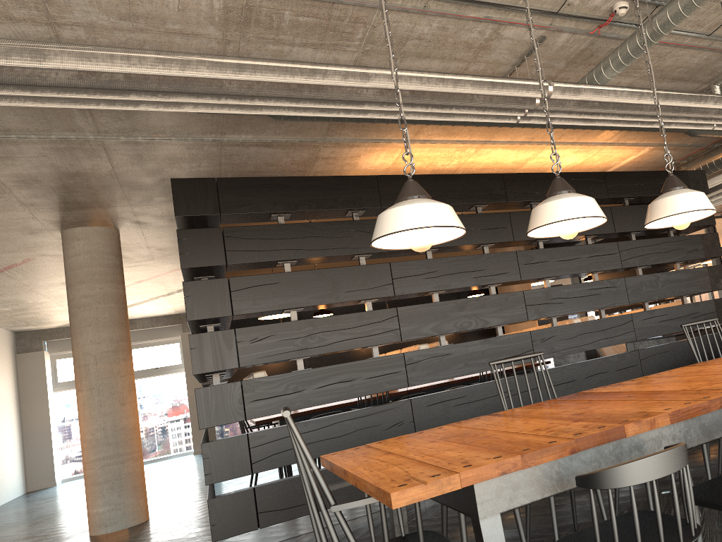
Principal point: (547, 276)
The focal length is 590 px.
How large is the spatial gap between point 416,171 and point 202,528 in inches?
153

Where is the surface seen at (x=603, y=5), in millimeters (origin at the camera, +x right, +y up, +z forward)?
(355, 1717, 3721)

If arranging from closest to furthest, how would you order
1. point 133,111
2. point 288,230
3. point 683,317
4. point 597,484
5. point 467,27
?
point 597,484 → point 467,27 → point 133,111 → point 288,230 → point 683,317

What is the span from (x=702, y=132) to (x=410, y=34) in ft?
10.0

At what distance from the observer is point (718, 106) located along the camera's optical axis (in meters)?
4.79

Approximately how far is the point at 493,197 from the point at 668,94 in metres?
1.92

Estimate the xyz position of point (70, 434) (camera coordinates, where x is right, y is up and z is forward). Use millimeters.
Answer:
(-9861, -3261, 12160)

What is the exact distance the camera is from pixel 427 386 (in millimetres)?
5008

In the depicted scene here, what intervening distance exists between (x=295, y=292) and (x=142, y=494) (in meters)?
3.39

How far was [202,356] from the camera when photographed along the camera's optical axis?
420 cm

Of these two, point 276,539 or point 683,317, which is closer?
point 276,539

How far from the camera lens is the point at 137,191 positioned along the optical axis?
540 cm

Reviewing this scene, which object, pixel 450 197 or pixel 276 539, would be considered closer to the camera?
pixel 276 539

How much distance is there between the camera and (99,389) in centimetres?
593

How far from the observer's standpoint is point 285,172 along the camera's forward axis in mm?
5607

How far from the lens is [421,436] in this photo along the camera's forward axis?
2.49 meters

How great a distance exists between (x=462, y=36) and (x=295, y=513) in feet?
11.7

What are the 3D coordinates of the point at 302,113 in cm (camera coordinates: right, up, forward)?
(-150, 101, 361)

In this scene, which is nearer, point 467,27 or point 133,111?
point 467,27

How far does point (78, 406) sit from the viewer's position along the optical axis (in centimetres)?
594

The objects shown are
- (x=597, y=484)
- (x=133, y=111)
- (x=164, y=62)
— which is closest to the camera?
(x=597, y=484)

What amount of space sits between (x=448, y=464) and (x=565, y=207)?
3.76 ft

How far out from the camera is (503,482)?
1.67 m
